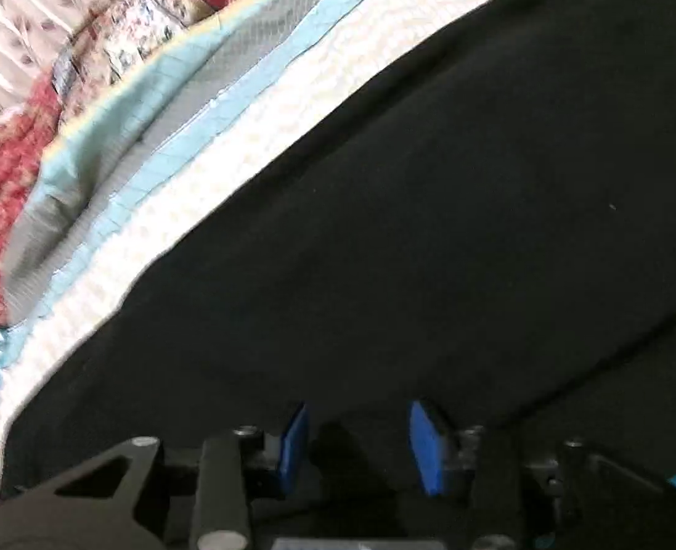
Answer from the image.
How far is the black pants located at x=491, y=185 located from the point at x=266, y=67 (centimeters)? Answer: 37
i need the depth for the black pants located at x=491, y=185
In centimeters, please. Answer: 16
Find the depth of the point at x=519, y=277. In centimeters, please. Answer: 14
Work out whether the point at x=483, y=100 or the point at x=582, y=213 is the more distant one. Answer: point at x=483, y=100
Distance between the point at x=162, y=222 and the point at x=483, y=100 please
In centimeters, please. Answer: 34
